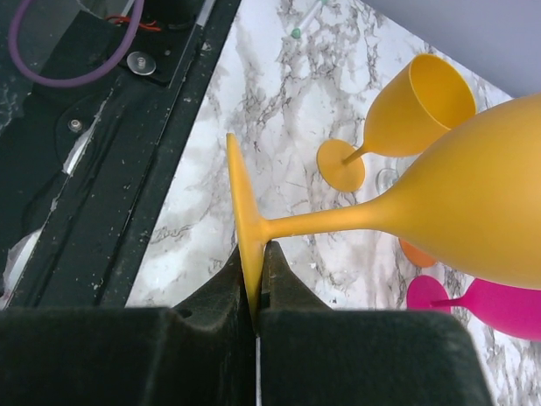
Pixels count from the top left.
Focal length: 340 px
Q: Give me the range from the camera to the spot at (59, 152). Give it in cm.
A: Approx. 31.9 cm
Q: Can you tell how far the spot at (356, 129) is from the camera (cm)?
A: Approx. 48.9 cm
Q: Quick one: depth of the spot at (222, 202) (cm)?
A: Approx. 37.2 cm
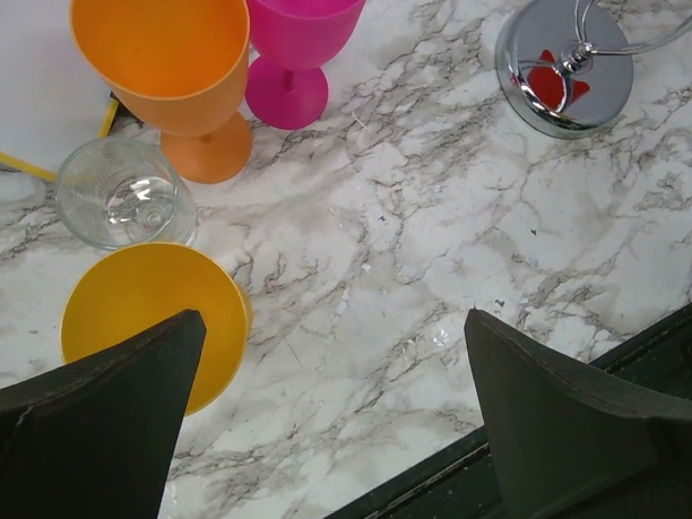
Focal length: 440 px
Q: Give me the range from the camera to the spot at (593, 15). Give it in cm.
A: Approx. 44.6 cm
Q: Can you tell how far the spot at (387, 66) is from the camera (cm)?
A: Approx. 42.0 cm
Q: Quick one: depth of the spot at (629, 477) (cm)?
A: Approx. 6.2 cm
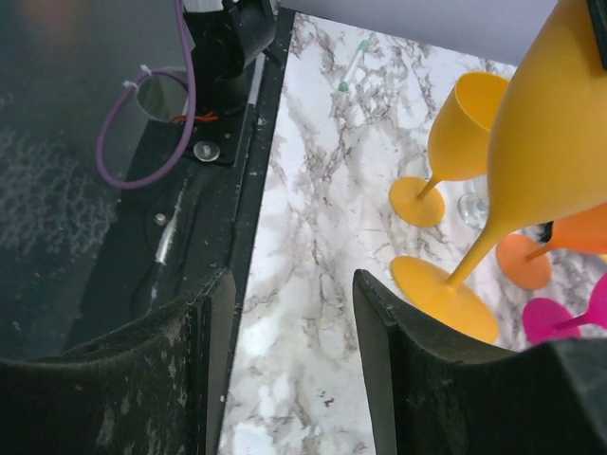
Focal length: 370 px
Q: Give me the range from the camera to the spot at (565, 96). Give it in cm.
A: Approx. 15.7 cm
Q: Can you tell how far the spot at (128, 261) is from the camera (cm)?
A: Approx. 36.9 cm
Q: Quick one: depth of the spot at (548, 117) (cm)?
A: Approx. 16.4 cm
